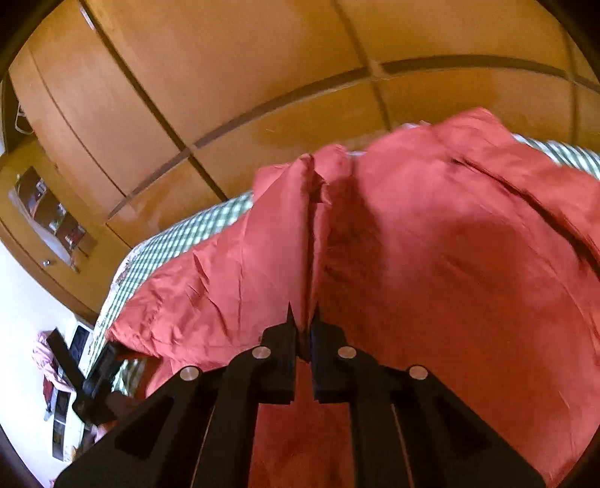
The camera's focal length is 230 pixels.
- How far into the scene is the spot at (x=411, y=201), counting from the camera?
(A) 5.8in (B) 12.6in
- (A)
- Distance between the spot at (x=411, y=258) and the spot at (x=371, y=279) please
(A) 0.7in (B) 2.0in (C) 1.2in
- (C)
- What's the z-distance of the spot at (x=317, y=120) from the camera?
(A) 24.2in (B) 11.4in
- (B)
